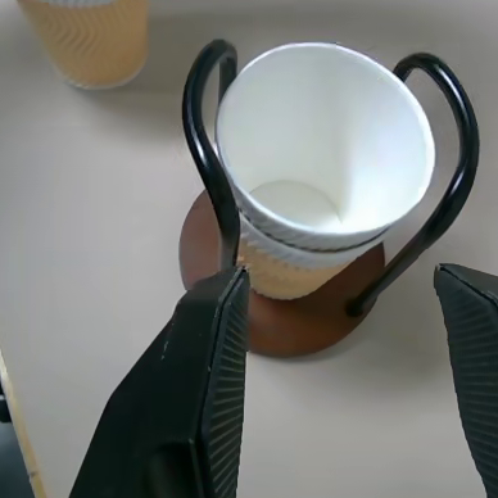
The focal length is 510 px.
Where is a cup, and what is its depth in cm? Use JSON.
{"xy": [353, 68], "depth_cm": 18.4}
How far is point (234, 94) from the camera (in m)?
0.172
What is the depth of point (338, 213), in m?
0.235
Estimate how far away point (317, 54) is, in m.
0.181
